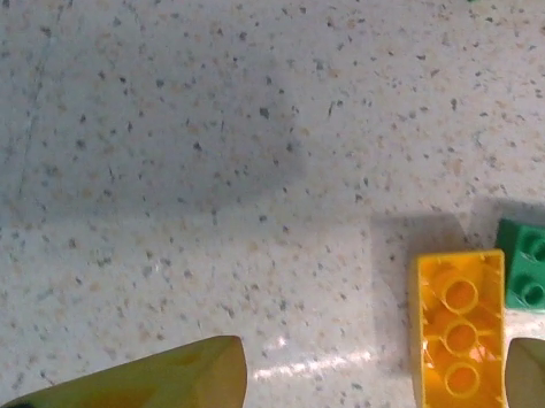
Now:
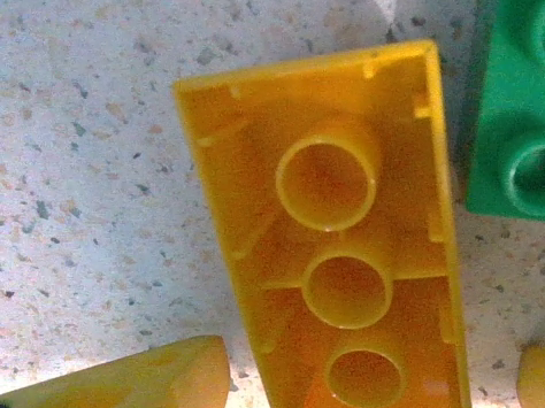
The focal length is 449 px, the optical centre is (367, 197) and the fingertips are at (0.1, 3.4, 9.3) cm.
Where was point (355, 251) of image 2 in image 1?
[467, 322]
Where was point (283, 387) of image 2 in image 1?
[428, 385]
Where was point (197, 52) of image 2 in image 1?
[387, 238]
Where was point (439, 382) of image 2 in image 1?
[492, 379]
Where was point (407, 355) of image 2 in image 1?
[480, 368]
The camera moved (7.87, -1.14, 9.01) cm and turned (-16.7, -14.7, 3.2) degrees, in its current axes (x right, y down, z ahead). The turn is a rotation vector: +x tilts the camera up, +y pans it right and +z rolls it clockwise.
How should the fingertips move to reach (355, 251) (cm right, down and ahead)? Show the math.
In image 1: (467, 322)
Lens distortion: small
With the camera's turn undone = (467, 322) rotated by (16.7, 14.7, -3.2) degrees = (596, 183)
Shift in x = 596 - 355 = 241 px
Pixels from centre = 596 - 367 = 229 px
Depth = (focal length * move right - pixels from centre * move ahead) / shift = (449 * 7.87 - 229 * 9.01) / 241 = (3533.63 - 2063.29) / 241 = 1470.34 / 241 = 6.1 cm
Right of the camera = (x - centre x) * depth / focal length = (355 - 367) * 6.1 / 449 = -0.2 cm
Down from the camera = (y - centre y) * depth / focal length = (251 - 197) * 6.1 / 449 = 0.7 cm
Offset = (right, down, depth) - fingertips = (-0.2, 0.7, 6.1) - (0.1, 3.4, 9.3) = (-0.3, -2.7, -3.2) cm
Between the fingers? no
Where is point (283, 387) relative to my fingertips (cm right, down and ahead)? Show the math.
In image 1: (428, 385)
Lens distortion: small
With the camera's turn undone = (428, 385) rotated by (16.7, 14.7, -3.2) degrees = (551, 245)
Shift in x = 551 - 283 = 268 px
Pixels from centre = 551 - 367 = 184 px
Depth = (focal length * move right - pixels from centre * move ahead) / shift = (449 * 7.87 - 184 * 9.01) / 268 = (3533.63 - 1657.84) / 268 = 1875.79 / 268 = 7.0 cm
Right of the camera = (x - centre x) * depth / focal length = (283 - 367) * 7.0 / 449 = -1.3 cm
Down from the camera = (y - centre y) * depth / focal length = (387 - 197) * 7.0 / 449 = 3.0 cm
Offset = (right, down, depth) - fingertips = (-1.3, 3.0, 7.0) - (0.1, 3.4, 9.3) = (-1.4, -0.4, -2.3) cm
Between the fingers? maybe
